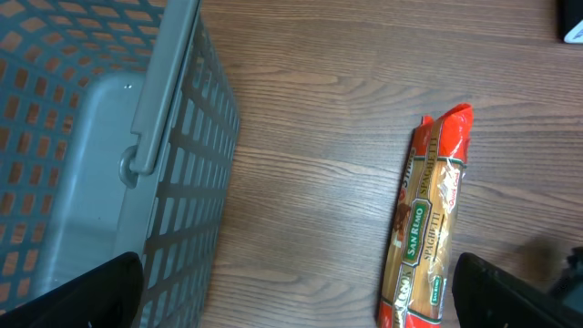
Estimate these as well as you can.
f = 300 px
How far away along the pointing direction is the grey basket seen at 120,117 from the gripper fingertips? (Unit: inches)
14.1 inches.
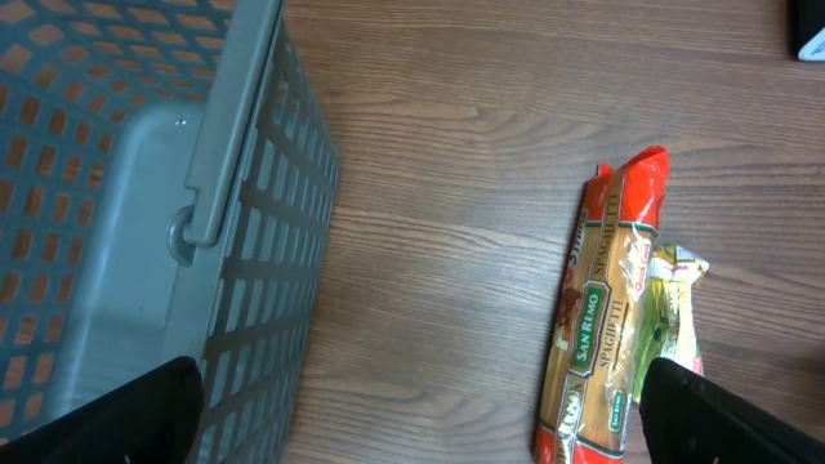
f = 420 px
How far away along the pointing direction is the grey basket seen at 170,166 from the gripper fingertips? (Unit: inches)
14.1 inches.
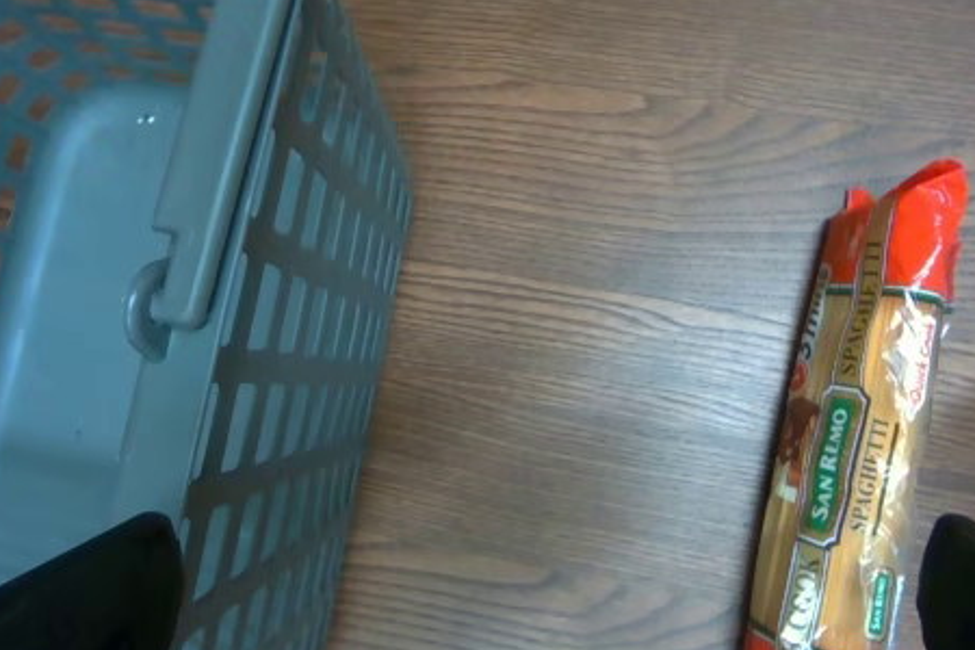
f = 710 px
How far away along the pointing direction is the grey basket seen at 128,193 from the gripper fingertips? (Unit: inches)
14.1 inches.
